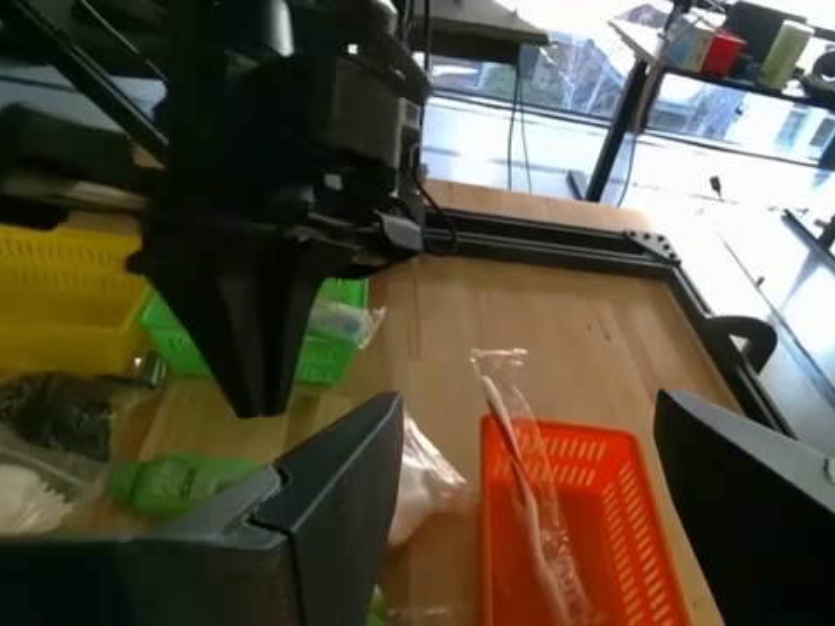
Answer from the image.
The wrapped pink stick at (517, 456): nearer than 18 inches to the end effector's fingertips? Yep
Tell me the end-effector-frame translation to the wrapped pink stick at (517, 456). 0.4 inches to the right, 6.3 inches down and 8.4 inches forward
